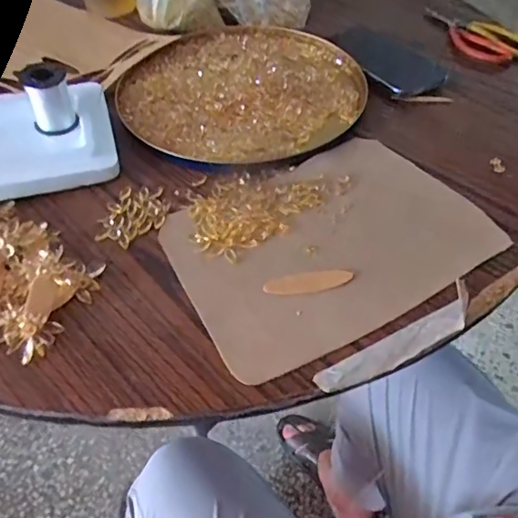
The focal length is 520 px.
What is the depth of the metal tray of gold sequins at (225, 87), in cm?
57.7
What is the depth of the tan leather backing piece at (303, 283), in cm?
41.1
